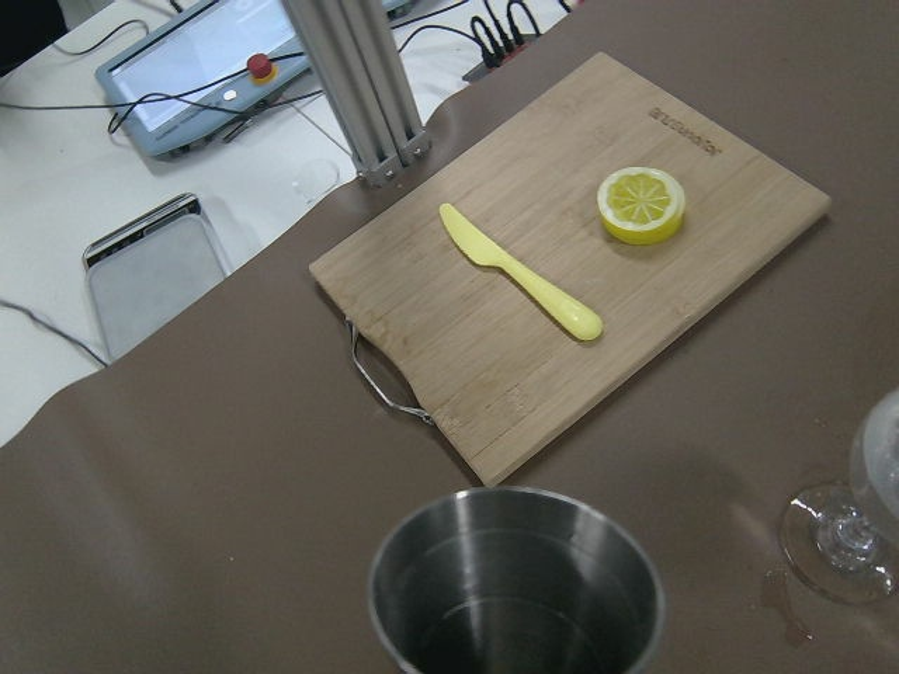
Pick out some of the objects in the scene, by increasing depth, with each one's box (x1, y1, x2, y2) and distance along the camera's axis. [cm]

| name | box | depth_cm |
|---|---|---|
| wooden cutting board | [310, 55, 829, 484] | 46.7 |
| yellow knife | [440, 204, 603, 341] | 46.7 |
| yellow lemon slice | [597, 167, 685, 244] | 50.1 |
| gray metal tray | [87, 213, 226, 359] | 66.5 |

